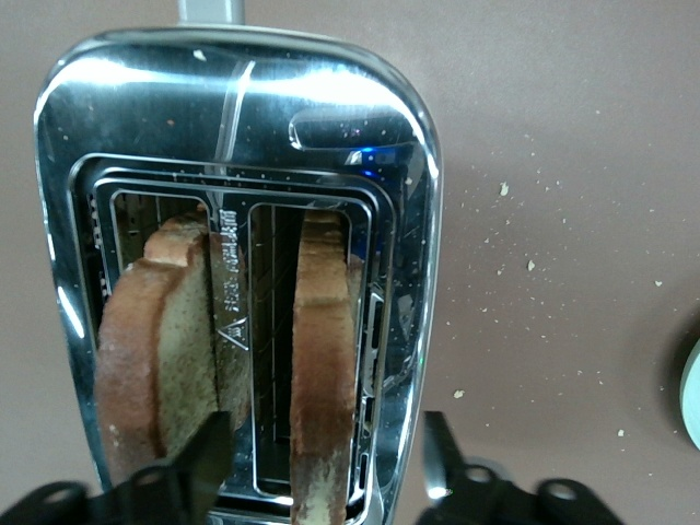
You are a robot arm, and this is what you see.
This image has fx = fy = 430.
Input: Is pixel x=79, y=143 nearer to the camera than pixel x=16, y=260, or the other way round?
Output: pixel x=79, y=143
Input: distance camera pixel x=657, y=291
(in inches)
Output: 13.0 in
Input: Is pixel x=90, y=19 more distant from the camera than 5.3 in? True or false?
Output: true
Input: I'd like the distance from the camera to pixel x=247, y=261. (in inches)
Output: 6.2 in
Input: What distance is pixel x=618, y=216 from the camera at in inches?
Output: 12.3 in
